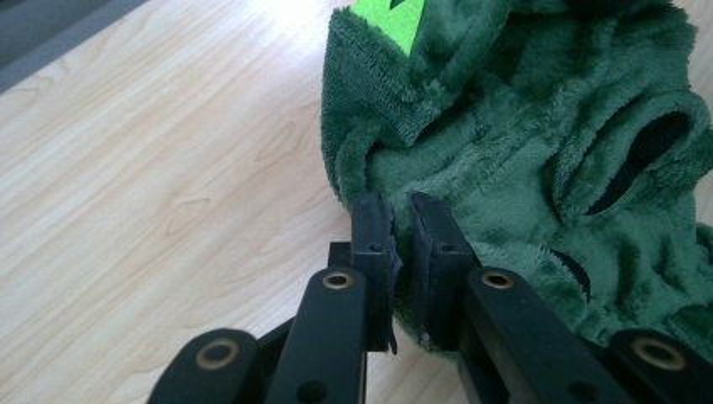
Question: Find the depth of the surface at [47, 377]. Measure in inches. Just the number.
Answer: 7.2

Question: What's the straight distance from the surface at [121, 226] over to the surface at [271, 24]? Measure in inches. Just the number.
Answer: 7.2

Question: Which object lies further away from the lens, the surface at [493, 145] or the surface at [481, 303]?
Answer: surface at [493, 145]

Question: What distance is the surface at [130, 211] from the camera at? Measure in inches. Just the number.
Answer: 8.7

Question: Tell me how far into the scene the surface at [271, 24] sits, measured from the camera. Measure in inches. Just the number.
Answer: 11.2

